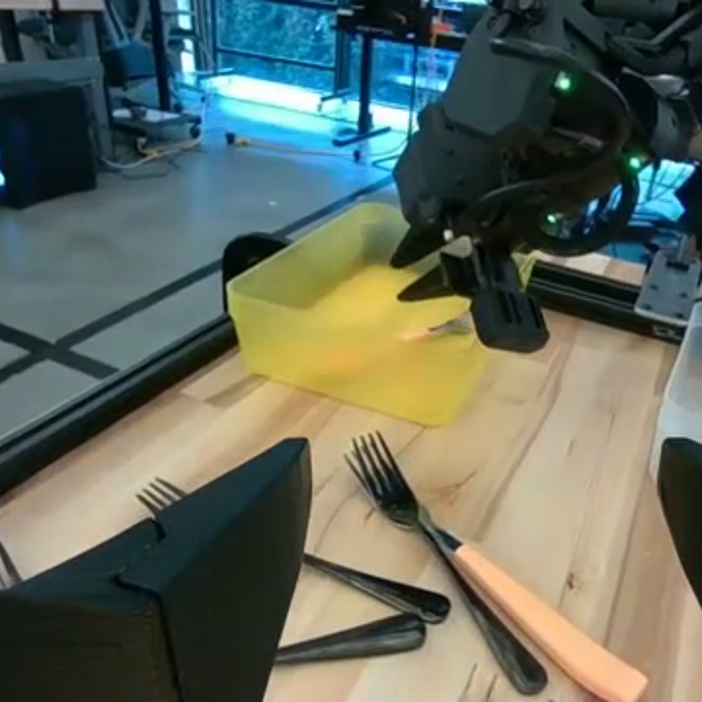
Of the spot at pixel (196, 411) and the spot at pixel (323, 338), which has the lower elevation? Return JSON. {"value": "spot at pixel (196, 411)"}
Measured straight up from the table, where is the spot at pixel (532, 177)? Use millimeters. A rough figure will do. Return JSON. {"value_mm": 175}
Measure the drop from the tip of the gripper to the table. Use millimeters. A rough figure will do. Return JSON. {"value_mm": 199}
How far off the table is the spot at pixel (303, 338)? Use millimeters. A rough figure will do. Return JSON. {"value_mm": 43}
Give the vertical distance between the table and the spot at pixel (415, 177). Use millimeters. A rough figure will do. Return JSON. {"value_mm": 170}
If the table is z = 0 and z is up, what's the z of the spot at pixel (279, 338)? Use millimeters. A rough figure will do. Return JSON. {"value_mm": 37}
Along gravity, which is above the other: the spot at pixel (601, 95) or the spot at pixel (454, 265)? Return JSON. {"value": "spot at pixel (601, 95)"}
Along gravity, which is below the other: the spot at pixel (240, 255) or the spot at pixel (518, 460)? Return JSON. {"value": "spot at pixel (518, 460)"}
